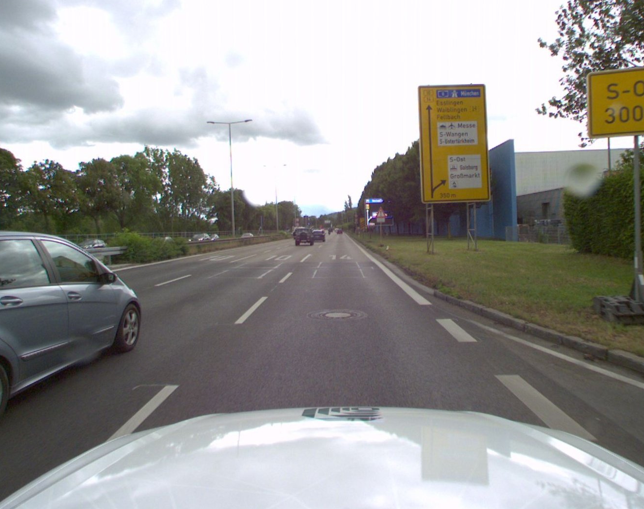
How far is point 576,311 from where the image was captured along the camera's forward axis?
276 inches

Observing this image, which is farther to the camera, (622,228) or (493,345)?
(622,228)

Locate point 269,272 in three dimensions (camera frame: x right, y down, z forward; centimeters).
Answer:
(-181, 61, 1670)

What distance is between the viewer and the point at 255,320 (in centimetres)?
806

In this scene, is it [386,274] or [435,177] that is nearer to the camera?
[386,274]

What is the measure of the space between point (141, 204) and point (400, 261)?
208ft

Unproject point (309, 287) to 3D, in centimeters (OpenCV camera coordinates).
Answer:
(-29, 84, 1242)

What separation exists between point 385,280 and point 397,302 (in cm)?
417

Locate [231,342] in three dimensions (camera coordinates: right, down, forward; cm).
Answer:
(-120, 116, 648)

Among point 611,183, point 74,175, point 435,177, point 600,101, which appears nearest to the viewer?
point 600,101

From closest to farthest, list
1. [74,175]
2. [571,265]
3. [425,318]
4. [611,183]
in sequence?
1. [425,318]
2. [571,265]
3. [611,183]
4. [74,175]

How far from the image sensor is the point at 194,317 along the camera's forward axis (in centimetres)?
845

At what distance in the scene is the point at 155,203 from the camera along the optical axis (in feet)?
251

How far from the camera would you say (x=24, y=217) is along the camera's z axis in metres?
48.5

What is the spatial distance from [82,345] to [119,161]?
72687mm

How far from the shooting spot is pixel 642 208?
12.9 m

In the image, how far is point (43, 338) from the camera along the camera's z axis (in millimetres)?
4387

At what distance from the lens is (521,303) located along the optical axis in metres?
7.82

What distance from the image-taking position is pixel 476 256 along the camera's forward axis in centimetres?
1849

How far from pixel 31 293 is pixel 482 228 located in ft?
164

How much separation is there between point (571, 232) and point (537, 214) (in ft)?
150

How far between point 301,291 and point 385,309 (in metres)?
3.38

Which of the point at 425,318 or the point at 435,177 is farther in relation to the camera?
the point at 435,177
